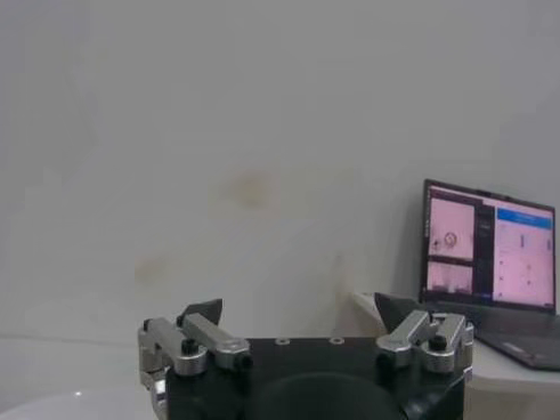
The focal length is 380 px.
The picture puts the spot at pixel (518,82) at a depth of 83.8 cm.
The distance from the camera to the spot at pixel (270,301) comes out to 73.7 cm.
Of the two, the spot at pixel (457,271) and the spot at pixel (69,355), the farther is the spot at pixel (457,271).
